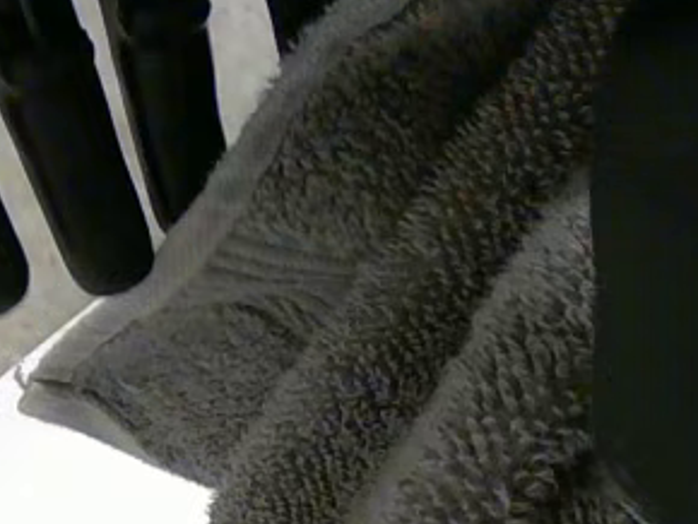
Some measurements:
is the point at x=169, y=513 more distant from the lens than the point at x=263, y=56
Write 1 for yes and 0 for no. 0
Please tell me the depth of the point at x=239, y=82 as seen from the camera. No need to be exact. 730 mm
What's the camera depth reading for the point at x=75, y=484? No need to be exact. 414 mm
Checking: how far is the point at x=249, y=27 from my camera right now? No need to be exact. 736 mm
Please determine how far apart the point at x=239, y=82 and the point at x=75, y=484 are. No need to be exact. 395 mm
